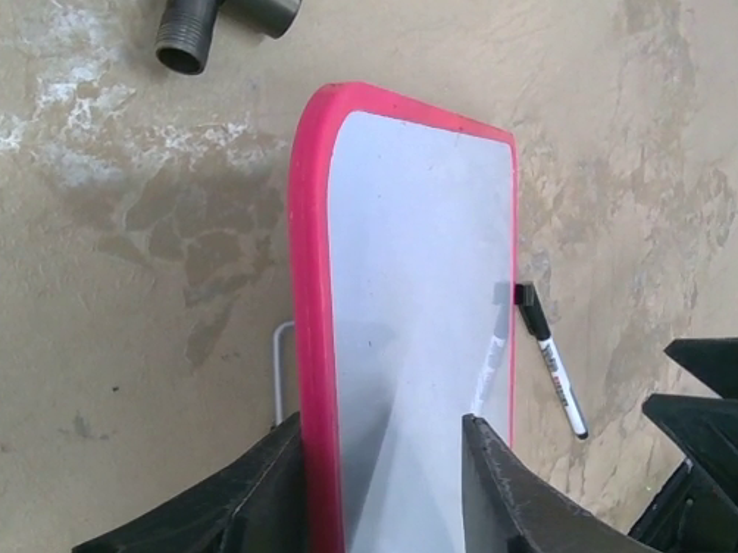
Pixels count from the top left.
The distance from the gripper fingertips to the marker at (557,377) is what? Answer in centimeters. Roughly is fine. 33 centimeters
